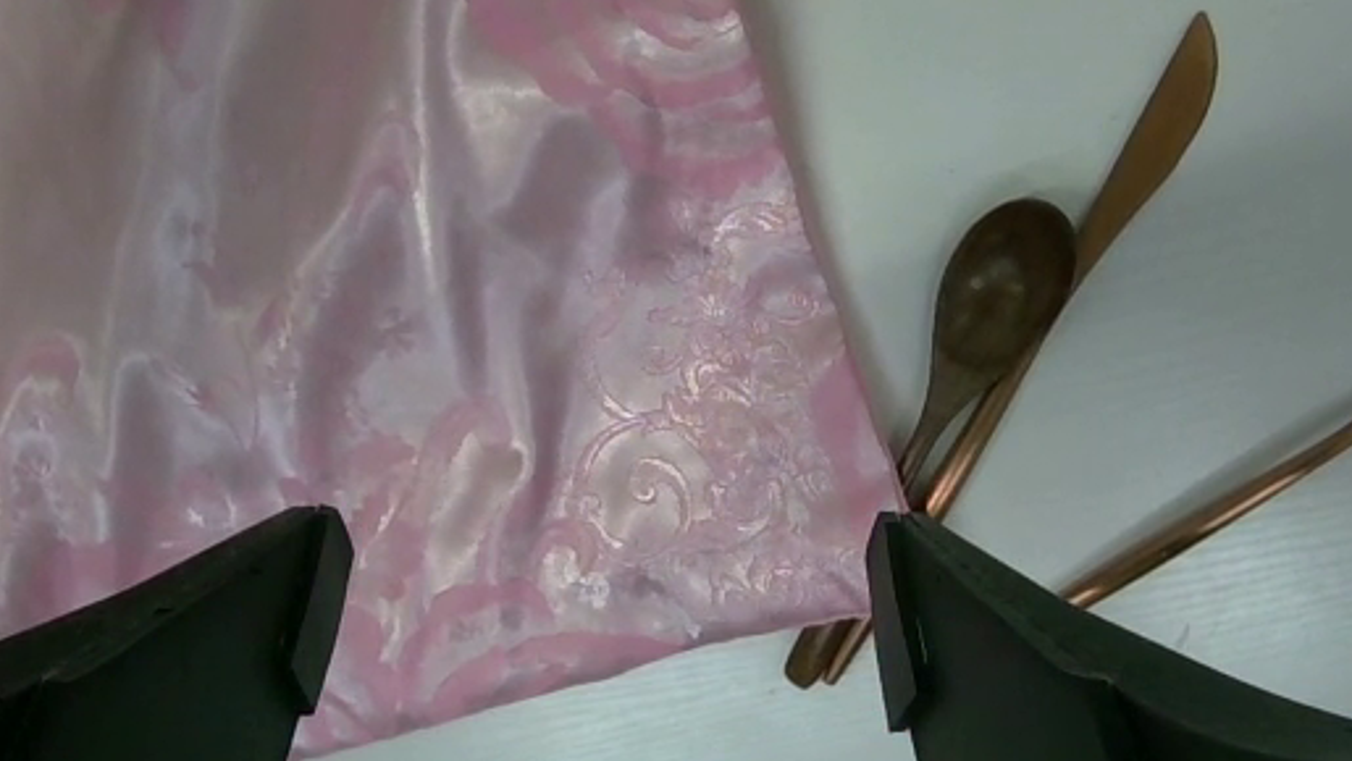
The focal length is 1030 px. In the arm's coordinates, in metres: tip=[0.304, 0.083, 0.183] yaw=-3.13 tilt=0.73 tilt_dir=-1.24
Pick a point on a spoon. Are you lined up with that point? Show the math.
Spoon: pixel (1006, 279)
Going straight down, the gripper lands at: (780, 372)
Offset right in the image ~ 0.060 m
Offset up in the image ~ 0.028 m
Image right, in the arm's axes = (cos(yaw), sin(yaw)) = (cos(-3.13), sin(-3.13)) = (-1.000, -0.012)
Image up, in the arm's axes = (-sin(yaw), cos(yaw)) = (0.012, -1.000)
Move = offset right * image right + offset up * image up = 0.060 * (-1.000, -0.012) + 0.028 * (0.012, -1.000) = (-0.060, -0.029) m
New position = tip + move = (0.304, 0.083) + (-0.060, -0.029) = (0.244, 0.054) m
Length of the move = sqrt((-0.060)**2 + (-0.029)**2) = 0.067 m
Lined up (within 0.02 m)? 0.067 >= 0.02, so no
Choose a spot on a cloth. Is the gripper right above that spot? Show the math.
Cloth: pixel (266, 148)
Going straight down, the gripper lands at: (780, 372)
Offset right in the image ~ -0.157 m
Offset up in the image ~ 0.066 m
Image right, in the arm's axes = (cos(yaw), sin(yaw)) = (cos(-3.13), sin(-3.13)) = (-1.000, -0.012)
Image up, in the arm's axes = (-sin(yaw), cos(yaw)) = (0.012, -1.000)
Move = offset right * image right + offset up * image up = -0.157 * (-1.000, -0.012) + 0.066 * (0.012, -1.000) = (0.158, -0.064) m
New position = tip + move = (0.304, 0.083) + (0.158, -0.064) = (0.462, 0.019) m
Length of the move = sqrt(0.158**2 + (-0.064)**2) = 0.170 m
Lined up (within 0.02 m)? 0.170 >= 0.02, so no
